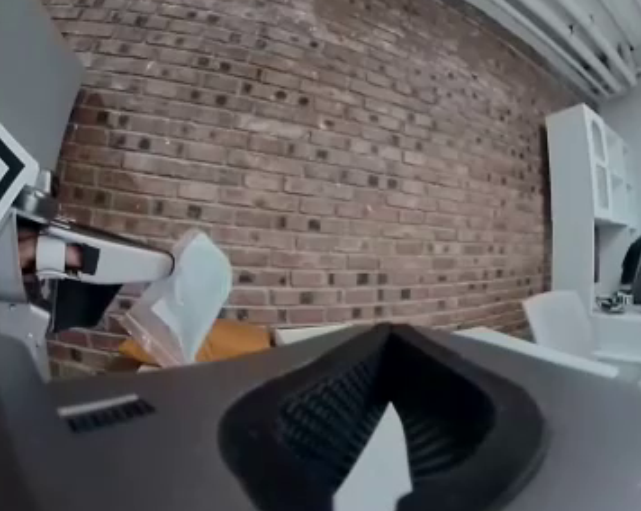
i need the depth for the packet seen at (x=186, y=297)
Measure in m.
0.241 metres.

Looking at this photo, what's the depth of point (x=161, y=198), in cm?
76.5 centimetres.

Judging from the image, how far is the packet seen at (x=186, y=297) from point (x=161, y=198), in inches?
25.9 inches.

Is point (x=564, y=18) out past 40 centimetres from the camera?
Yes.

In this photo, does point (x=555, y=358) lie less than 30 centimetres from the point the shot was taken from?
No.

